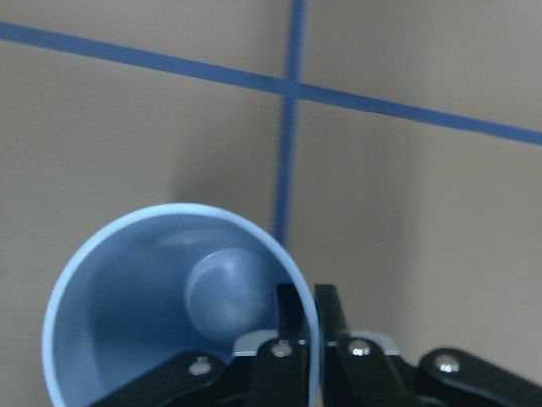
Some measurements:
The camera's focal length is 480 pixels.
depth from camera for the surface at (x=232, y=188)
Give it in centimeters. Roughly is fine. 28 centimeters
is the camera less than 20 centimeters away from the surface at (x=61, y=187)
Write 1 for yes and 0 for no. 0
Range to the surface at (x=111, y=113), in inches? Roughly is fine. 11 inches
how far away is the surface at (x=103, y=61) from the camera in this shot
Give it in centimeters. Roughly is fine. 27 centimeters
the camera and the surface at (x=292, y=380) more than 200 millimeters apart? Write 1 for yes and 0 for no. 0
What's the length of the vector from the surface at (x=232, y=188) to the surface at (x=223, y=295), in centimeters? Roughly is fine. 7 centimeters
